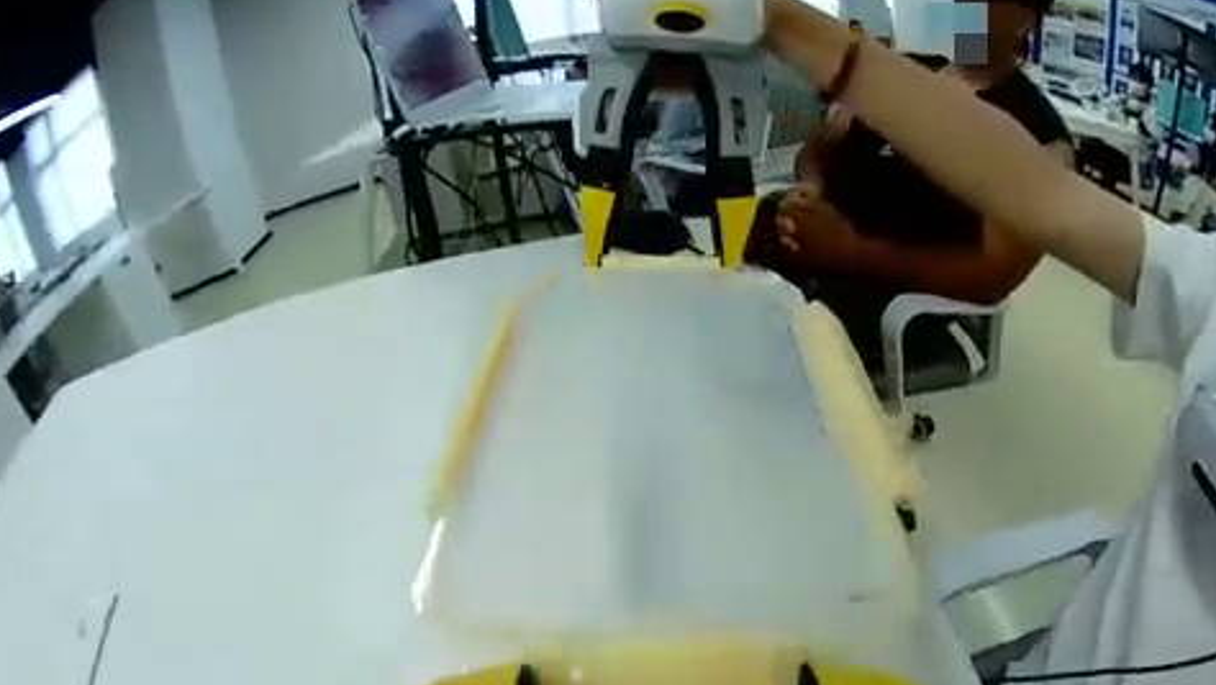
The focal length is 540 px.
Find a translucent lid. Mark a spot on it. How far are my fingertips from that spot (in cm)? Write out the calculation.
Where the fingertips would meet: pixel (647, 624), depth ≈ 12.4 cm
Translucent lid: pixel (652, 468), depth ≈ 16.5 cm
Ahead = object depth − fingertip depth = 16.5 − 12.4 = 4.1 cm
Right of the fingertips ≈ 0.1 cm
Down from the fingertips ≈ -3.5 cm
Straight-line distance = √(ahead² + right² + down²) = √(4.1² + 0.1² + (-3.5)²) = 5.4 cm
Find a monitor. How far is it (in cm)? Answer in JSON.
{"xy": [424, 52], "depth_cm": 57.4}
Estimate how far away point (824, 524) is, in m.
0.15
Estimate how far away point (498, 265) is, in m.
0.56
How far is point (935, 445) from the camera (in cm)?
132.6
